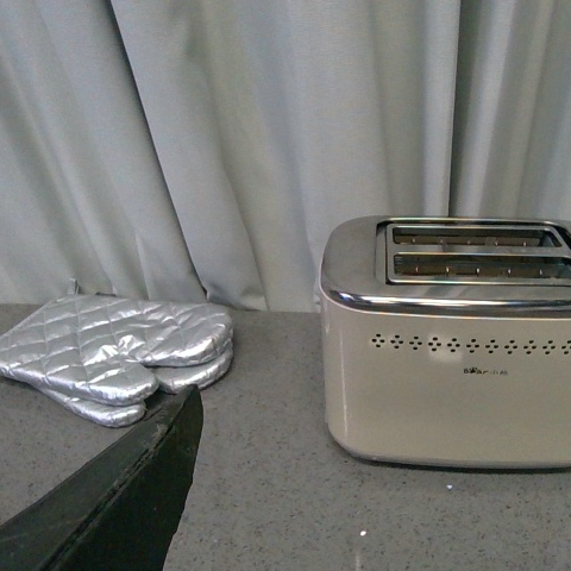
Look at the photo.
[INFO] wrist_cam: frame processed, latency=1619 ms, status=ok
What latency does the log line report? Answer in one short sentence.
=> The log line reports a latency of 1619 ms.
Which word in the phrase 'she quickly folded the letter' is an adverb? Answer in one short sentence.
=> The adverb is 'quickly'.
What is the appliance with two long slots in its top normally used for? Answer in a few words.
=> Toasting slices of bread
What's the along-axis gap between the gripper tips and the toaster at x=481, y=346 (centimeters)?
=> 19
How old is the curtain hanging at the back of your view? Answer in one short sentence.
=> I can't tell the curtain's age from a photo.
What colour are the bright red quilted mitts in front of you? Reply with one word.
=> Silver
